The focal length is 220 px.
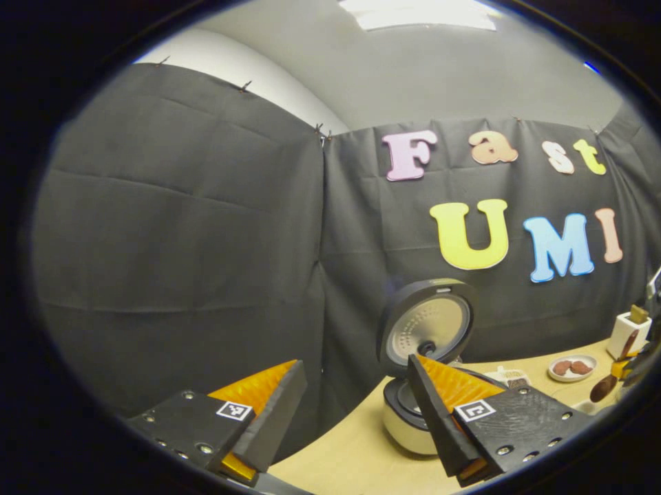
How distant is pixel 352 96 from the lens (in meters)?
2.535

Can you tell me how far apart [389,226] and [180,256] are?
35.22 inches

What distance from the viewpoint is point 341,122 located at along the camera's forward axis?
10.197 ft

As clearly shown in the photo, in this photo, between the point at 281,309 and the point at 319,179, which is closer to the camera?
the point at 281,309

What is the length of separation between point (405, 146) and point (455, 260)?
80.3 cm

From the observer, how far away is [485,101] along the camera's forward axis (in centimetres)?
172.5

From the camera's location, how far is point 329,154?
1.328m

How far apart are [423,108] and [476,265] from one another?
2943 mm

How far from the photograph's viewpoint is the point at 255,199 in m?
0.872

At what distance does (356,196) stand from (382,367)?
0.976 metres

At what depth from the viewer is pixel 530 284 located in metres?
0.627

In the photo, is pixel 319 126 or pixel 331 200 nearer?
pixel 331 200

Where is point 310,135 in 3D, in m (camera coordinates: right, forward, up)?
(-0.151, 1.279, 0.837)

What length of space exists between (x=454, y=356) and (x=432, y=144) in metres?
1.190

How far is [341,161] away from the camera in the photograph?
1.280m

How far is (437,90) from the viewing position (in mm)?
1932

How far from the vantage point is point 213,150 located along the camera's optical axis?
709 mm

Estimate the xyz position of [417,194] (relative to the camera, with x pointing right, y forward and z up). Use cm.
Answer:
(42.6, 99.6, 30.3)

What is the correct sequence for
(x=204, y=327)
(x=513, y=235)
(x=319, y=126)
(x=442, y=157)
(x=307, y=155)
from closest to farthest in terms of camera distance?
(x=204, y=327) < (x=513, y=235) < (x=442, y=157) < (x=307, y=155) < (x=319, y=126)

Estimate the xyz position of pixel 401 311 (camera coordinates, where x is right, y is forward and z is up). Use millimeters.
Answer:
(136, 399, -145)

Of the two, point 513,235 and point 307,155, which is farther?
point 307,155

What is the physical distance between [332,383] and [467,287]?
3.310ft

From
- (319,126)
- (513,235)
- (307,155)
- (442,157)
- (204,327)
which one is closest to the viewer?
(204,327)
